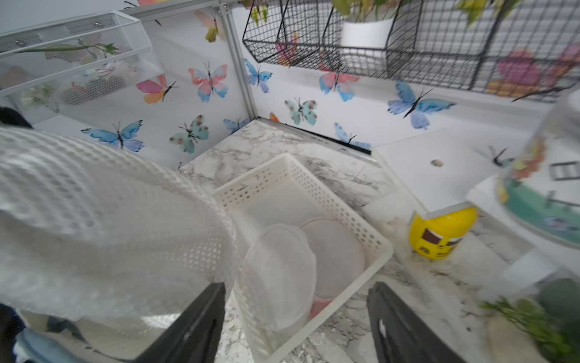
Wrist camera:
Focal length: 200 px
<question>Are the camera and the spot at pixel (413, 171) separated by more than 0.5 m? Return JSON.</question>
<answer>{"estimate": false}</answer>
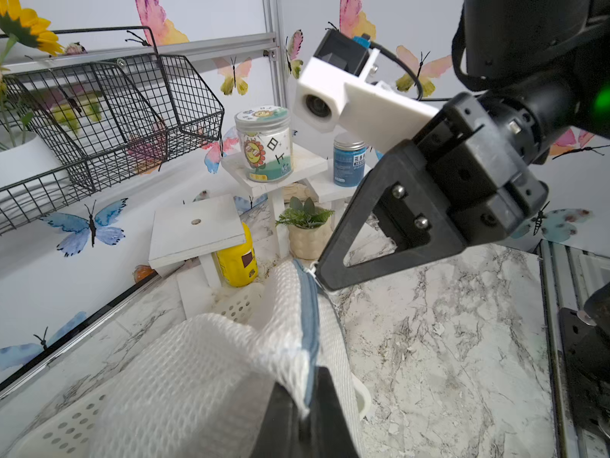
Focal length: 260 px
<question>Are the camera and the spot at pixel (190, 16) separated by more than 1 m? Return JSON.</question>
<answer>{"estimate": false}</answer>
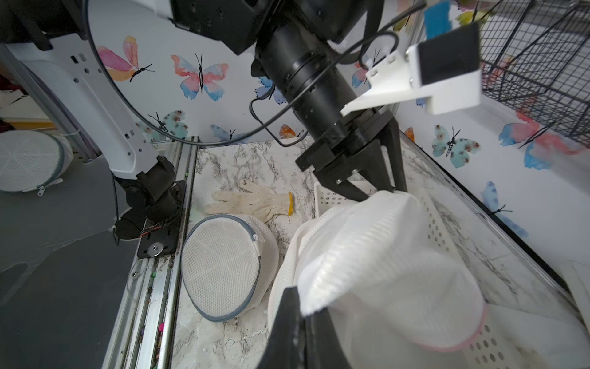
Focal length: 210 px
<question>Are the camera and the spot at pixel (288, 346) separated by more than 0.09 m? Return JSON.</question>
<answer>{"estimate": false}</answer>
